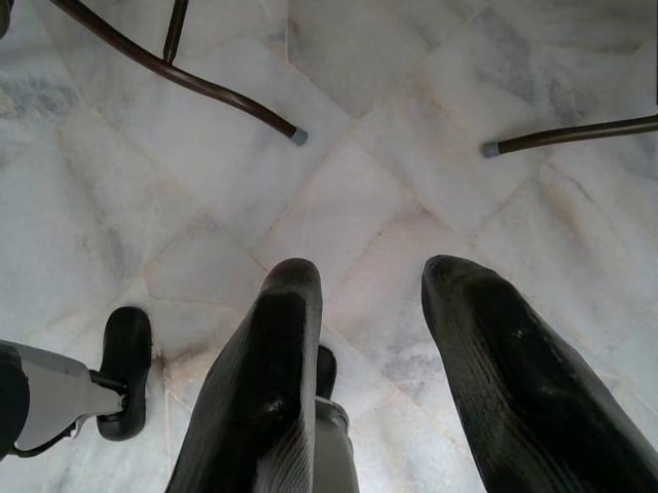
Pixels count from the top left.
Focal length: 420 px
Now find how far the pale marble floor @ [410, 104] is from pixel [372, 352]. Tell me briefly.
It comes to 17.1 inches.

Estimate the camera's range to pixel [382, 16]. Tell me briefly.
It's 30.1 inches away.

What distance separates pixel [340, 222] from the camera? Tell me briefly.
The depth is 27.3 inches.

What's the depth to the pale marble floor @ [410, 104]? Tell me briefly.
I'd say 28.8 inches.

Pixel [423, 118] — depth? Tell me briefly.
Estimated at 28.7 inches.

how far away is pixel [372, 352] from the camera in this shot
Tell me briefly.
I'd estimate 25.9 inches.

What is the depth value of pixel [69, 387]? Tell me briefly.
The depth is 17.0 inches.

How far from the camera would you say pixel [565, 182] is? Tell me briefly.
That's 28.1 inches.

